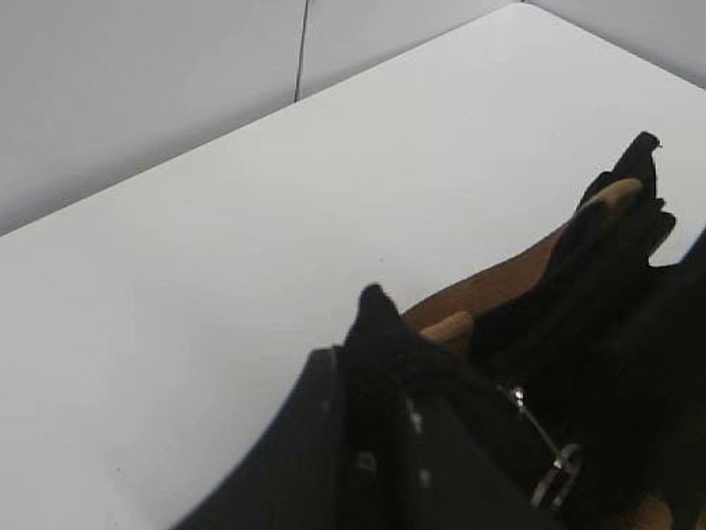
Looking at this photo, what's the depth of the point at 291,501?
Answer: 7.6 centimetres
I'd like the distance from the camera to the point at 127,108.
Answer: 46.4 centimetres
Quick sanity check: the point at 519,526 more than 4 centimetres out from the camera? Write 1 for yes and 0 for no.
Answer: 1
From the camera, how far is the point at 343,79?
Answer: 62.5 centimetres
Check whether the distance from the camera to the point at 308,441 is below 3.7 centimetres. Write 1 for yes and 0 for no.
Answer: 0
